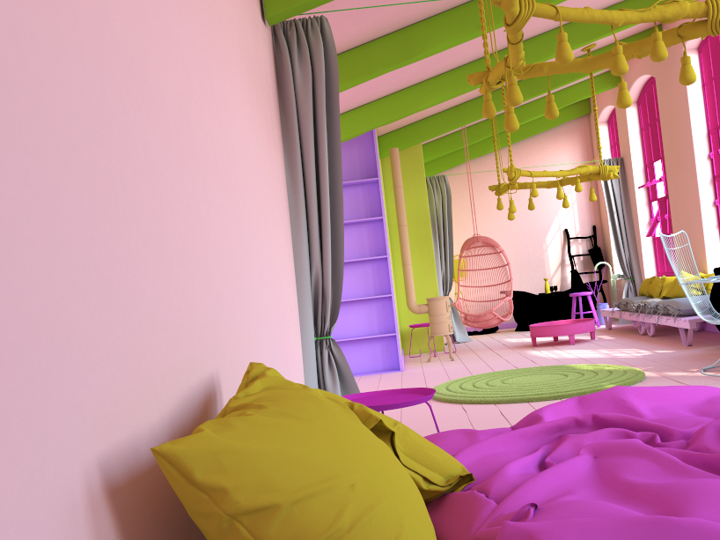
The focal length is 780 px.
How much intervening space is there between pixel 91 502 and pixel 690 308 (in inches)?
329

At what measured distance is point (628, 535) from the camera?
1771 millimetres

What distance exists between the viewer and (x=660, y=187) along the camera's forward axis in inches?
487

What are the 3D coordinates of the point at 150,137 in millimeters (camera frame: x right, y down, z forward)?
(-576, -362, 2169)

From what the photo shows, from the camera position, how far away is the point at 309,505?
163cm

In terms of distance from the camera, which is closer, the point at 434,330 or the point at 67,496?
the point at 67,496

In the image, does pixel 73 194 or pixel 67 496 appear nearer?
pixel 67 496

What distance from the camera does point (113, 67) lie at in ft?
6.38

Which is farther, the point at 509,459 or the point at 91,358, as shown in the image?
the point at 509,459

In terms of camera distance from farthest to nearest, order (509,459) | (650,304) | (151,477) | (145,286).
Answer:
1. (650,304)
2. (509,459)
3. (145,286)
4. (151,477)

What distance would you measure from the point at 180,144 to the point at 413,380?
6148mm

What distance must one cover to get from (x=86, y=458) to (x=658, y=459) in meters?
1.65

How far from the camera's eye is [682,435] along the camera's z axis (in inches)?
104

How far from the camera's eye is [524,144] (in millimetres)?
14732

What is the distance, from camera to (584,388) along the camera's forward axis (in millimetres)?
6107

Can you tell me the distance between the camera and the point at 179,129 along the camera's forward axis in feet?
8.14

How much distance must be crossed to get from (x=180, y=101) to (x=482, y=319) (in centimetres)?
855

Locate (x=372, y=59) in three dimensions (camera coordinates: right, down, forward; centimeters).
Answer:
(11, -176, 659)

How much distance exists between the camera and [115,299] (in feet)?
5.80

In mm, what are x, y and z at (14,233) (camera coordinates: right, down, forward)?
(-585, -61, 1342)

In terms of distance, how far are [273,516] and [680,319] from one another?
314 inches

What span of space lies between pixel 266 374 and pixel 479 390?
4.68m

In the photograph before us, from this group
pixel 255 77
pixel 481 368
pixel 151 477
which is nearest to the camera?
pixel 151 477
